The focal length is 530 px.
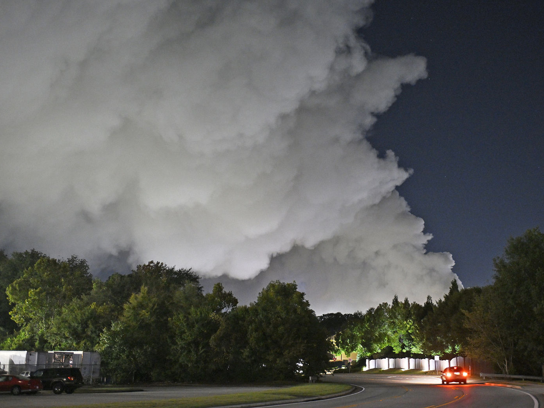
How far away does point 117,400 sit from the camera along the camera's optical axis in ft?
95.1

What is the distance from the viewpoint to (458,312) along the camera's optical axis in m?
74.9

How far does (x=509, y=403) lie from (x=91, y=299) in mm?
53263

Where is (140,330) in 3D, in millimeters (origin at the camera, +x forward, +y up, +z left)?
(54453, -12953, 13545)

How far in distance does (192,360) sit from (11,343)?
28.3 meters

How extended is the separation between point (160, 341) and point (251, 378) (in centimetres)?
1012

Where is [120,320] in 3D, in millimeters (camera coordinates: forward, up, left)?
(55267, -12130, 15758)

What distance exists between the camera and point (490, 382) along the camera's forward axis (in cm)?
4936

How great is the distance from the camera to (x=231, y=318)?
5586cm

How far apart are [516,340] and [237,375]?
2930 centimetres

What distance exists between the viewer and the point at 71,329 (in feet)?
189

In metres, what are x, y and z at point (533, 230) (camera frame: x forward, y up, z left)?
(57.18, -2.79, -27.94)

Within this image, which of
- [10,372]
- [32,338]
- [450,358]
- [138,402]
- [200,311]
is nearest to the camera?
[138,402]

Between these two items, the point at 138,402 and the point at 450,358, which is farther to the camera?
the point at 450,358

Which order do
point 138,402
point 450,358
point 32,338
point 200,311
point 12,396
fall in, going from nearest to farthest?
point 138,402, point 12,396, point 200,311, point 32,338, point 450,358

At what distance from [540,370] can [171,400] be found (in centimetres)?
4649

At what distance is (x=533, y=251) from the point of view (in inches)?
2205

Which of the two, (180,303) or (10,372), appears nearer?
(10,372)

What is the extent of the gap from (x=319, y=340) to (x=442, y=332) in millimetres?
29562

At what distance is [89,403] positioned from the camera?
26228mm

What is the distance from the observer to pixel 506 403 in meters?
26.1

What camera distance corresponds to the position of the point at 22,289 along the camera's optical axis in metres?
70.8

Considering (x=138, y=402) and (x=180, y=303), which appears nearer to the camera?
(x=138, y=402)
